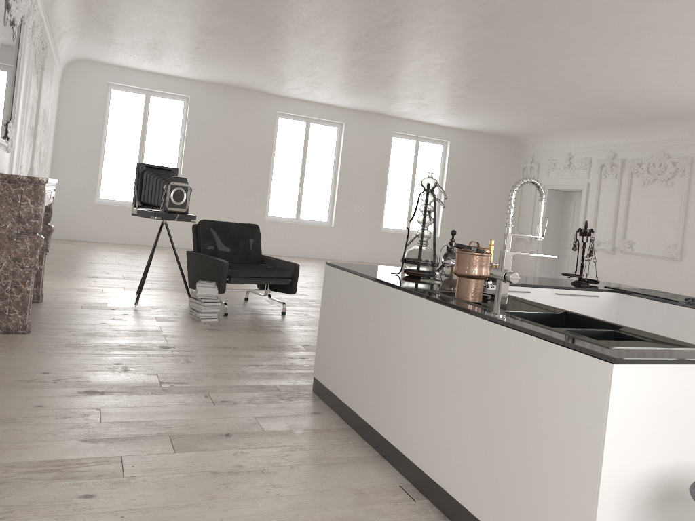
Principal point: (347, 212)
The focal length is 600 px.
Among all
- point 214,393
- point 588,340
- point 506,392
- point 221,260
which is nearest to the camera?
point 588,340

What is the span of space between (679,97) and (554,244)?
6397 millimetres

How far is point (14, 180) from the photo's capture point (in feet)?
15.2

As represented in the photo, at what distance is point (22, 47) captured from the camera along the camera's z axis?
19.7ft

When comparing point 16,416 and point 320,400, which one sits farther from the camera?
point 320,400

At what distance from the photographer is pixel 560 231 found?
16073 millimetres

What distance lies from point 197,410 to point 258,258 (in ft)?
12.7

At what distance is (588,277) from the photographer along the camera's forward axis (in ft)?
46.9

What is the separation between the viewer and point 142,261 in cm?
1030

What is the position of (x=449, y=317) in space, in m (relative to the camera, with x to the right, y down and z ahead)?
(0.45, 0.47, 2.66)

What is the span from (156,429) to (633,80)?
907cm

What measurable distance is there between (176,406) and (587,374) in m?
2.44

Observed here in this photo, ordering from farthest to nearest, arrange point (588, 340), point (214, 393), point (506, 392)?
point (214, 393) > point (506, 392) > point (588, 340)

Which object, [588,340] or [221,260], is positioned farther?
[221,260]

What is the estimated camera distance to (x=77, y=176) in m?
12.7

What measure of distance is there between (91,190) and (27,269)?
28.7 ft

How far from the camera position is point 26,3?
19.4 ft

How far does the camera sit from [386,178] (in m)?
15.6

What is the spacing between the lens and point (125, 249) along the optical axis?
39.0 ft

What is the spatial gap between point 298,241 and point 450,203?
14.6 ft

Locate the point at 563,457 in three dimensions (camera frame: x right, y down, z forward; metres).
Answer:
(0.71, 0.81, 1.98)

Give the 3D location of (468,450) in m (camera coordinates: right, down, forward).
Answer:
(0.49, 0.97, 2.44)

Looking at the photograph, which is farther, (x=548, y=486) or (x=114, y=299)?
(x=114, y=299)
